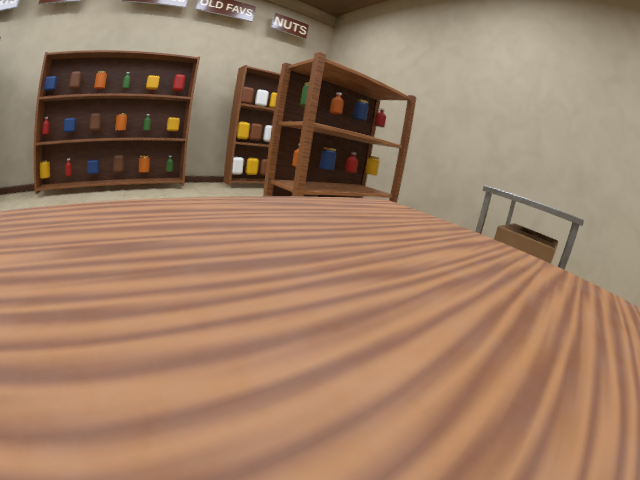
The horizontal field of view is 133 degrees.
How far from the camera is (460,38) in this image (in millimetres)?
3052

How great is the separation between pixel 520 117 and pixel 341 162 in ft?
8.36

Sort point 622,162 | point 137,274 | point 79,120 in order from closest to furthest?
point 137,274 < point 622,162 < point 79,120

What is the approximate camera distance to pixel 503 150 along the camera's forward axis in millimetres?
2955

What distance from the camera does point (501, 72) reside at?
107.06 inches

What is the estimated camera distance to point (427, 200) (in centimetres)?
401.7

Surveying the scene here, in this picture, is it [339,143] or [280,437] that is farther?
[339,143]

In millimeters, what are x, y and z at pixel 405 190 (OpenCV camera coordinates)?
(1405, -813, 4327)

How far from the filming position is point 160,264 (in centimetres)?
16.9

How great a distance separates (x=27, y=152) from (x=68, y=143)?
102.8cm

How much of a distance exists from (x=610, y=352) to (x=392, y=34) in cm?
563.2

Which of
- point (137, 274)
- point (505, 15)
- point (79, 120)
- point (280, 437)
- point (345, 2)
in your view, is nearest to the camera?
point (280, 437)

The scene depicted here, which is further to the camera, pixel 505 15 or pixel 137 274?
pixel 505 15

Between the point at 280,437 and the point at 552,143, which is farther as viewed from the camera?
the point at 552,143

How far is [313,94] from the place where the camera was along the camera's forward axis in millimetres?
1644

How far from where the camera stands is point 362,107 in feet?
7.14

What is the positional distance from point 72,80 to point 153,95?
141.9cm

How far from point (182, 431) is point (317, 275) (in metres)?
0.14

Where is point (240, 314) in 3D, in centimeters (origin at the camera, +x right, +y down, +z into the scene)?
(-4.2, 3.9, 13.8)

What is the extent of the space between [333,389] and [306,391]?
11mm

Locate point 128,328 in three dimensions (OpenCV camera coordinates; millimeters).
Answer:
(-92, 42, 105)

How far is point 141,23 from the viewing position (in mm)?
2976

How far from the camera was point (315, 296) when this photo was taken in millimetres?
169
